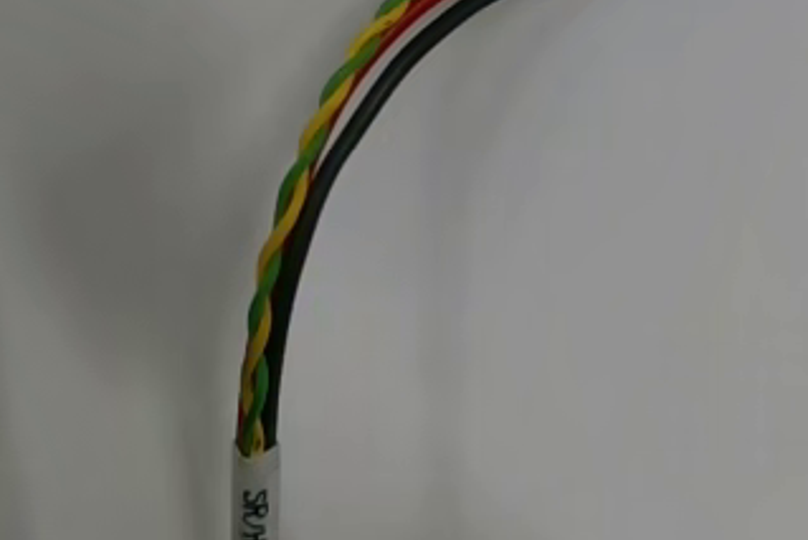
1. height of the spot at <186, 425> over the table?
0 millimetres
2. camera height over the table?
102 millimetres
